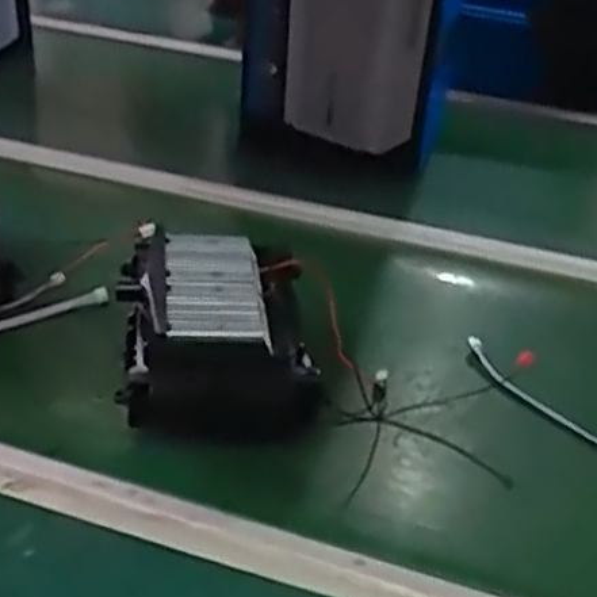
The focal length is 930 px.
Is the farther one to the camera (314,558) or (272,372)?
(272,372)

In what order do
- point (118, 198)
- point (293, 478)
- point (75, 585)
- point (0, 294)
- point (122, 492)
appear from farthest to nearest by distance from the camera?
point (118, 198), point (0, 294), point (293, 478), point (122, 492), point (75, 585)

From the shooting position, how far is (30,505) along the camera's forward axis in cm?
58.9

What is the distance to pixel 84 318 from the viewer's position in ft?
2.589

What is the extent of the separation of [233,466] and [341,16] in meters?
0.569

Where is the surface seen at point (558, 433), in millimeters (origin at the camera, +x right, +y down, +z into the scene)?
(193, 101, 693)

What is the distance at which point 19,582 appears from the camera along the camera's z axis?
21.03 inches

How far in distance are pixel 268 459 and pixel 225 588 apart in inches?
5.47

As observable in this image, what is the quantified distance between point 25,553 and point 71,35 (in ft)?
3.224

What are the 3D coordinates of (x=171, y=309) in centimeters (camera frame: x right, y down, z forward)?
(-9.0, 0.8, 65.5)

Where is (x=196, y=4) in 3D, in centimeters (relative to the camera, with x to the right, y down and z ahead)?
(-22.9, -66.1, 209.9)

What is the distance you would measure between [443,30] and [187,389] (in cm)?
56.0

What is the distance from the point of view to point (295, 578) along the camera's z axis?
0.548 metres

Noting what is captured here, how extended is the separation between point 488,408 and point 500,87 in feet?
2.616

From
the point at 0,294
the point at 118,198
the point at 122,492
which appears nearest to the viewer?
the point at 122,492

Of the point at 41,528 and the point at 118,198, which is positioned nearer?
the point at 41,528

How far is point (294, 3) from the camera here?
1.032 m

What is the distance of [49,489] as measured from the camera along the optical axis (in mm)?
599

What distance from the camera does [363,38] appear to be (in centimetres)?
104.6

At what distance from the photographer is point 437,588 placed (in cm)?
56.2

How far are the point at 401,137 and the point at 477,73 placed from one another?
13.70 inches

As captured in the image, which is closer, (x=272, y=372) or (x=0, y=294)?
(x=272, y=372)

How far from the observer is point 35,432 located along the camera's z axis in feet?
2.272
